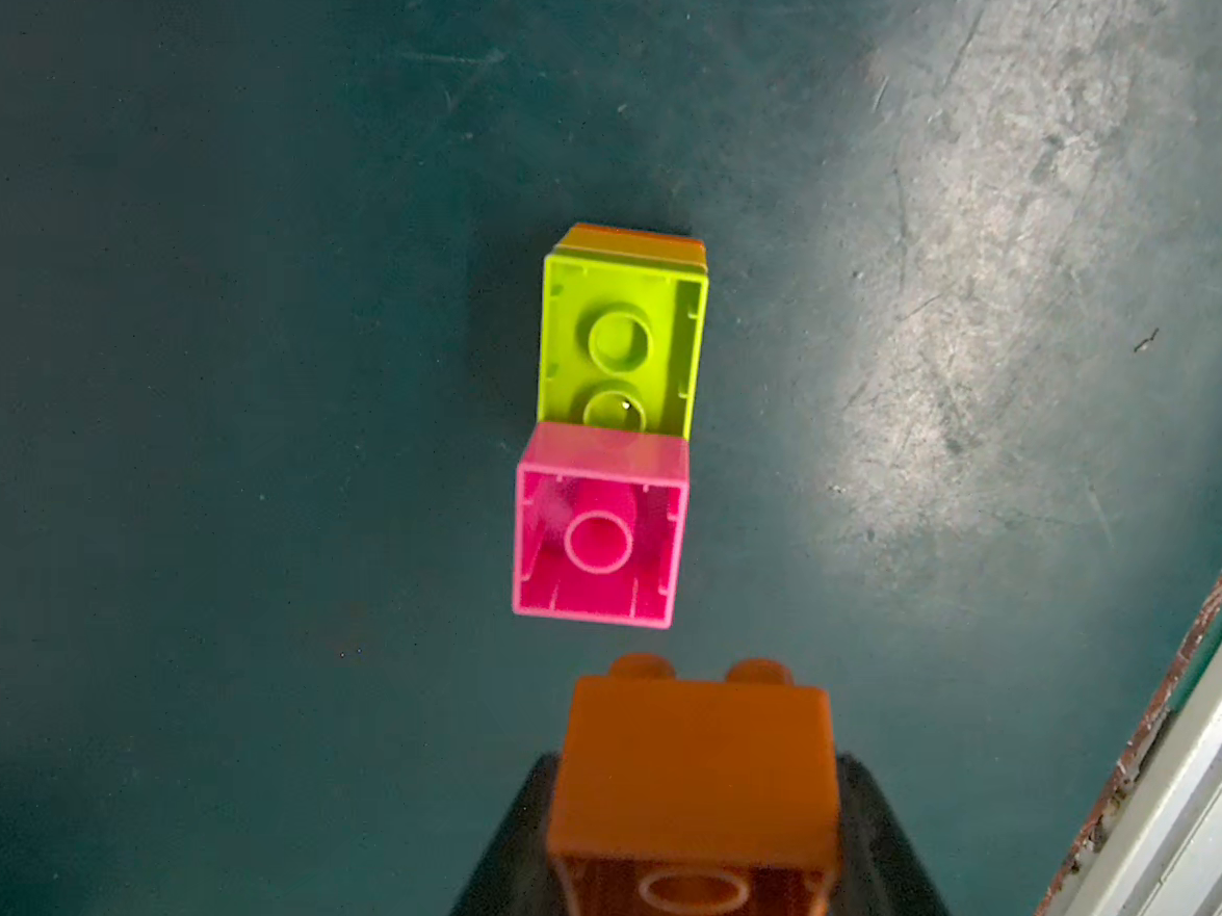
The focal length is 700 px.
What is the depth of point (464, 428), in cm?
18.6
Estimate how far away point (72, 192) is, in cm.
16.1
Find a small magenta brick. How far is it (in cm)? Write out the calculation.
Position in the image: (602, 485)
Endpoints: (588, 620), (608, 428)
Size in pixels = √((608 - 588)² + (620 - 428)²) = 193 px
Physical size ≈ 3.8 cm
Depth = focal length × physical size / size in pixels = 700 × 3.8 / 193 = 13.8 cm
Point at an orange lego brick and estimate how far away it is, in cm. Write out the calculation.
Position in the image: (699, 796)
Endpoints: (552, 803), (838, 816)
Size in pixels = √((838 - 552)² + (816 - 803)²) = 286 px
Physical size ≈ 3.2 cm
Depth = focal length × physical size / size in pixels = 700 × 3.2 / 286 = 7.8 cm
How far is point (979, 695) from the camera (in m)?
0.23
